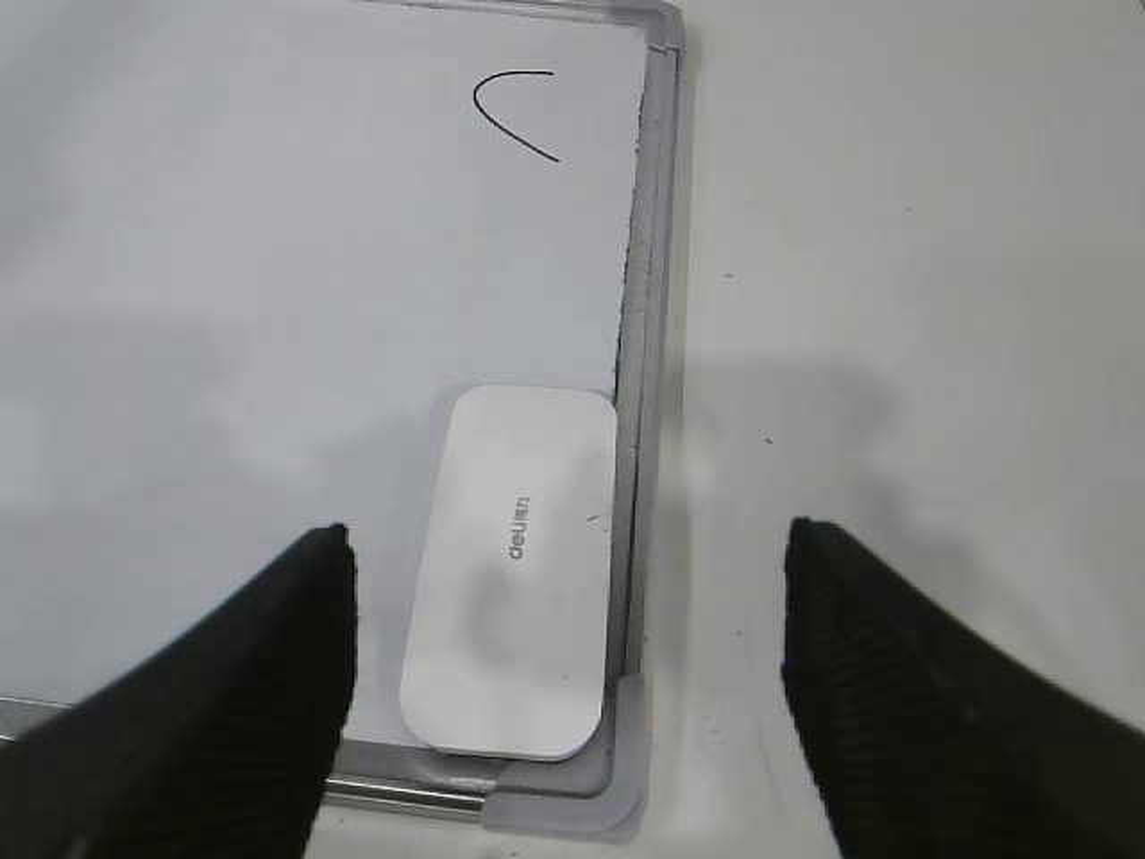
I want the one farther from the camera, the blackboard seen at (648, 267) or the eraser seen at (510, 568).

the blackboard

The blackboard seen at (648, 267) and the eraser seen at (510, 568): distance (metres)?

0.181 m

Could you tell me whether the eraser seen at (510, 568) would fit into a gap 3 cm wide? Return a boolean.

false

